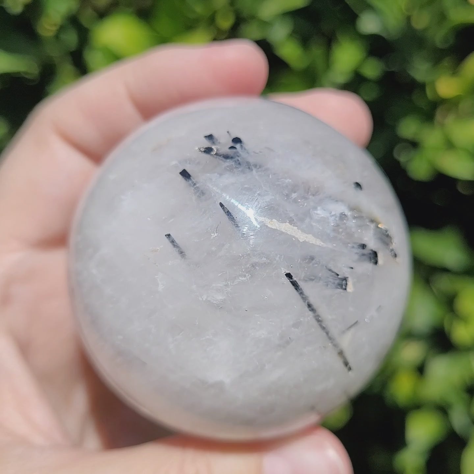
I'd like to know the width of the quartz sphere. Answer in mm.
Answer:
Approximately 67 millimeters
